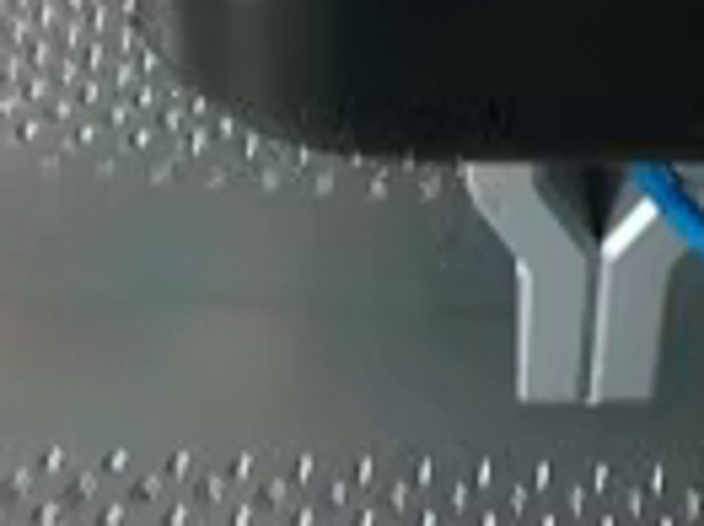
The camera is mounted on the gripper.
[INFO] real distance the spot at pixel (104, 437) to the spot at pixel (378, 217): 5.2 in
[INFO] real distance the spot at pixel (67, 115) to the spot at pixel (346, 212): 4.4 in
[INFO] depth to the spot at pixel (13, 115): 24.2 in
[INFO] the spot at pixel (158, 351) to the spot at pixel (513, 432) straight line: 4.8 in
[INFO] farthest of the spot at pixel (67, 115) and the spot at pixel (104, 437): the spot at pixel (67, 115)
[INFO] the spot at pixel (346, 212) observed depth: 23.7 in
[INFO] lens-to-spot at pixel (513, 432) distance: 21.7 in
